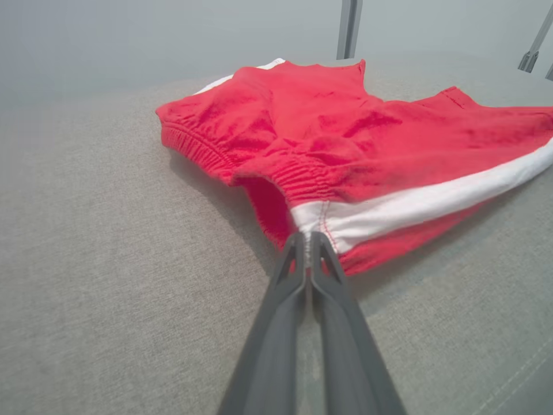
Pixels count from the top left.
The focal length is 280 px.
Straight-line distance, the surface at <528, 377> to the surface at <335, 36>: eighty-two centimetres.
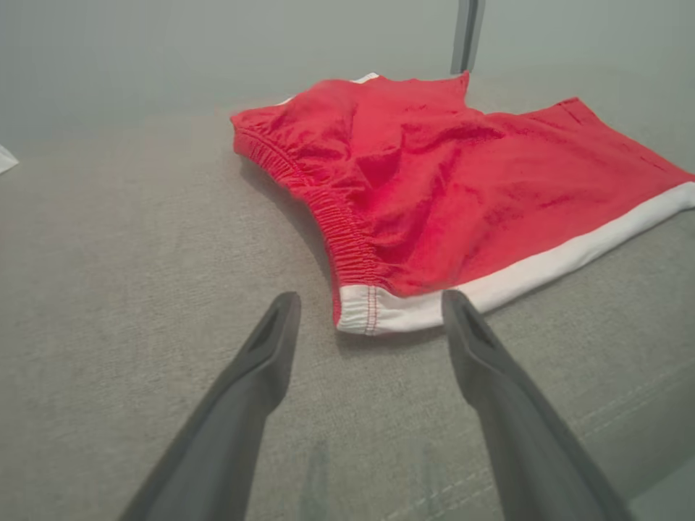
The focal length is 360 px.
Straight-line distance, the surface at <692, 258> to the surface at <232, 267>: twenty-eight centimetres.
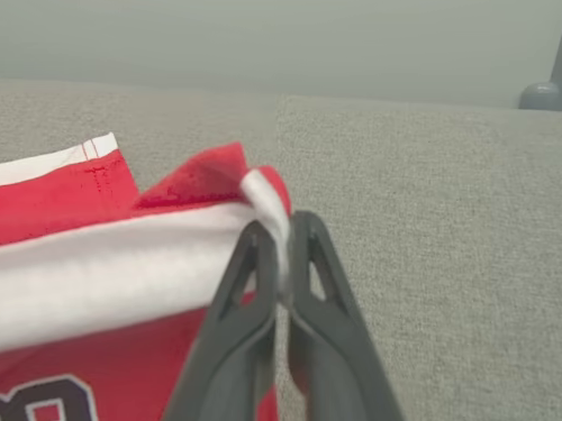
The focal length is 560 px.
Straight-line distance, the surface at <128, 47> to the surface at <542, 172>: fifty-two centimetres.
